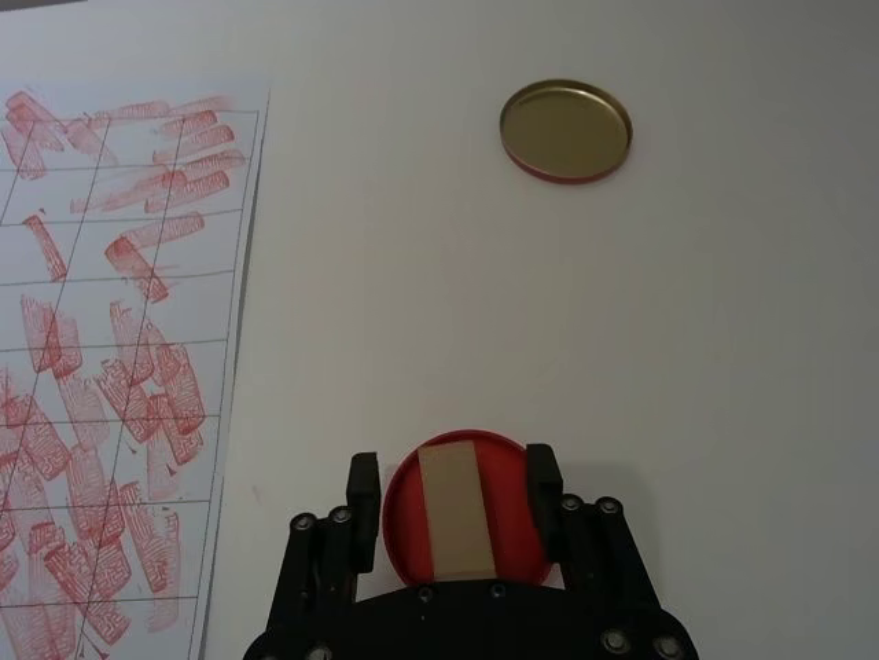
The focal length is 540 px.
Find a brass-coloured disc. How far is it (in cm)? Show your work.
Pixel: (566, 131)
Edges: (500, 131), (632, 131)
Apparent size = 632 − 500 = 132 px
Actual size ≈ 6.7 cm
Depth = focal length × actual size ÷ apparent size = 540 × 6.7 ÷ 132 = 27.4 cm
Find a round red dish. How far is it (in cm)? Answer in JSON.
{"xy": [519, 563], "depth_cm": 16.9}
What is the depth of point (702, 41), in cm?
30.3
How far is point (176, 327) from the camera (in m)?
0.234
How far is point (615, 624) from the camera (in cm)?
10.7
